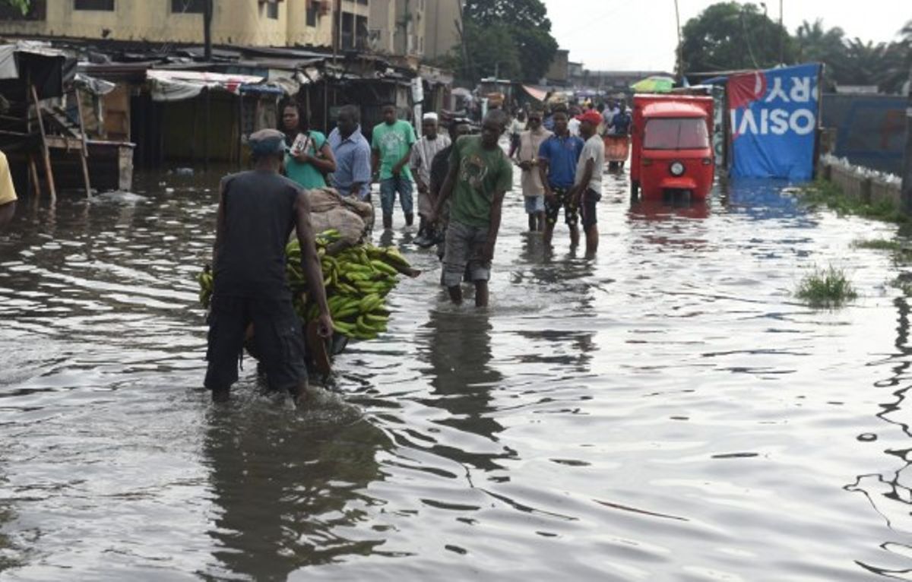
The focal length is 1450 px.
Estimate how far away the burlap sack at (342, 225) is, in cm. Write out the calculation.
Edge pixels: (311, 216), (366, 230)
Physical size ≈ 34.0 cm
Size in the image = sqrt((366 - 311)^2 + (230 - 216)^2) = 57 px
Distance = focal length * physical size / size in the image = 1450 * 34.0 / 57 = 864.9 cm
